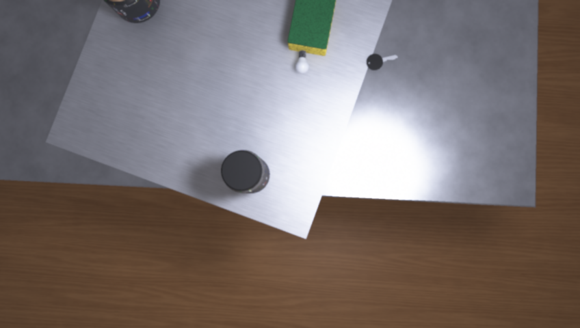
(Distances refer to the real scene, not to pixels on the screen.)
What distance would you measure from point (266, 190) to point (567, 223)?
1.34 metres

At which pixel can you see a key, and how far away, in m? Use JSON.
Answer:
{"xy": [377, 61], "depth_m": 0.764}

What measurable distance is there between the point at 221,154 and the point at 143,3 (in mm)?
268

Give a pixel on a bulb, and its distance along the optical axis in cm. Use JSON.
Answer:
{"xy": [301, 63], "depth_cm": 74.9}

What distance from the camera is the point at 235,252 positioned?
65.22 inches

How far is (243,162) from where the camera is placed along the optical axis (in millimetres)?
638

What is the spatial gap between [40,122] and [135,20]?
23.7 cm

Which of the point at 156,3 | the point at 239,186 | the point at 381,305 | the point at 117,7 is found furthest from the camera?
the point at 381,305

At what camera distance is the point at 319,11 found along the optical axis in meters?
0.73

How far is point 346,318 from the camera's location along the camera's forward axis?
5.334 feet

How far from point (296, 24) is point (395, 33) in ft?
0.56

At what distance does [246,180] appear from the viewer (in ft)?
2.09

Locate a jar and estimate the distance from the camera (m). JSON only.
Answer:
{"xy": [245, 172], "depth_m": 0.637}

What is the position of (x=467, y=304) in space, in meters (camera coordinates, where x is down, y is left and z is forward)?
(0.490, -0.619, 1.614)

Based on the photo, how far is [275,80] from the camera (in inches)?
30.34

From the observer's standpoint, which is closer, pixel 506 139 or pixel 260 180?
pixel 260 180

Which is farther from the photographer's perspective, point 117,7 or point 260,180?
point 117,7

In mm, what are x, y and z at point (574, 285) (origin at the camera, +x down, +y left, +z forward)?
(421, -987, 1606)

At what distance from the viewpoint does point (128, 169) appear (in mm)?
769

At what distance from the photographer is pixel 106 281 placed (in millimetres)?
1666
